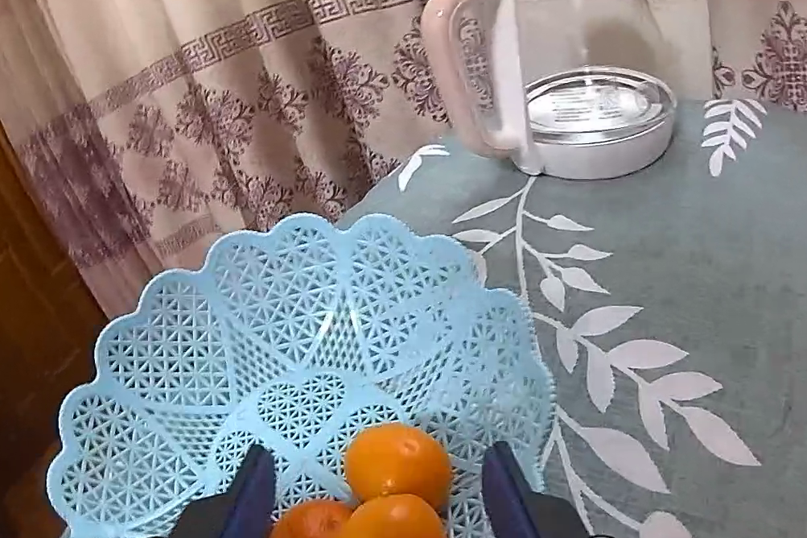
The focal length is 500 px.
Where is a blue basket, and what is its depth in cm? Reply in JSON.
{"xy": [309, 332], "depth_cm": 26.4}
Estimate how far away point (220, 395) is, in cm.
25.8
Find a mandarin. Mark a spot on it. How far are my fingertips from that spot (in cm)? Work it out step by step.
Where the fingertips would meet: at (382, 464), depth ≈ 12.9 cm
Mandarin: at (389, 459), depth ≈ 17.5 cm
Forward = object depth - fingertip depth = 17.5 - 12.9 = 4.6 cm
Right of the fingertips ≈ 0.3 cm
Down from the fingertips ≈ 1.1 cm
Distance = sqrt(forward^2 + right^2 + down^2) = sqrt(4.6^2 + 0.3^2 + 1.1^2) = 4.7 cm
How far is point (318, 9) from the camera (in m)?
0.538
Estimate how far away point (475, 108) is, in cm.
30.4
